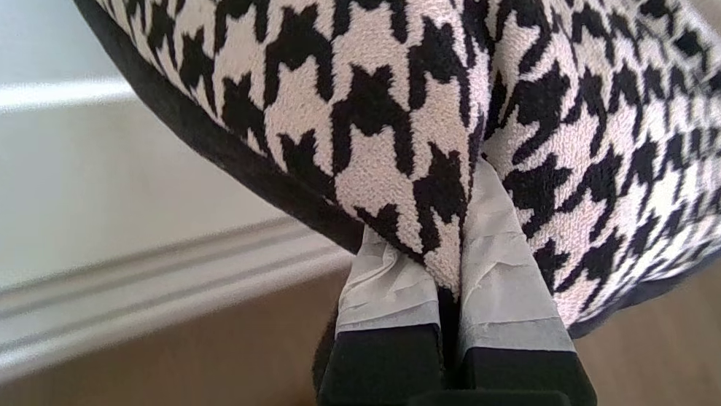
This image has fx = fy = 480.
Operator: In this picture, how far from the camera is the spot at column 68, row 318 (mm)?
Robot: 641
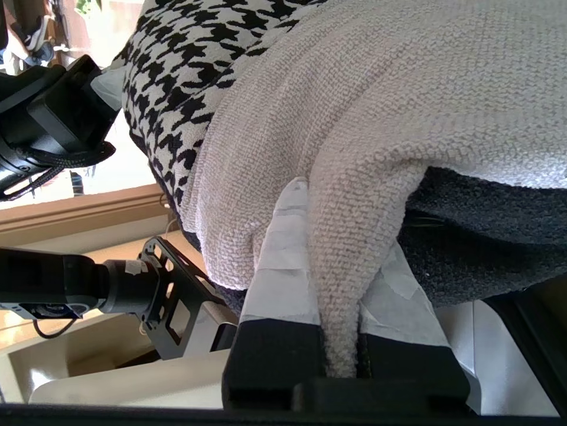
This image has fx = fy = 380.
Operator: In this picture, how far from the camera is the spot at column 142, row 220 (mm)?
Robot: 1663
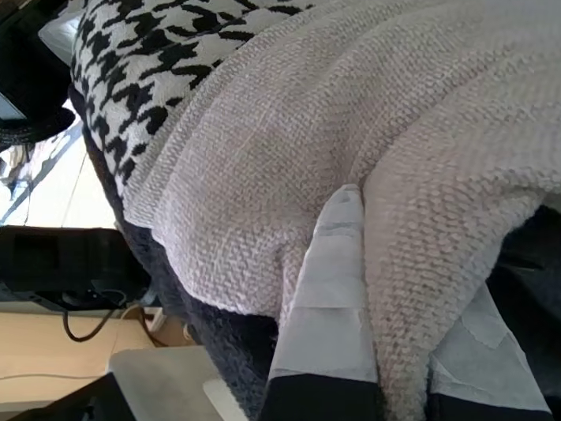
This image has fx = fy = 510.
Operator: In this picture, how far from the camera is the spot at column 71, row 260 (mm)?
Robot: 613
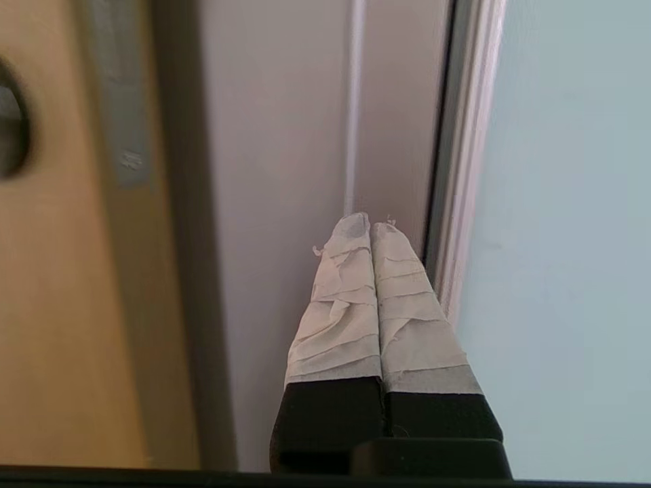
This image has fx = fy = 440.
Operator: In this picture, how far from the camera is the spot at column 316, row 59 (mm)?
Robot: 219
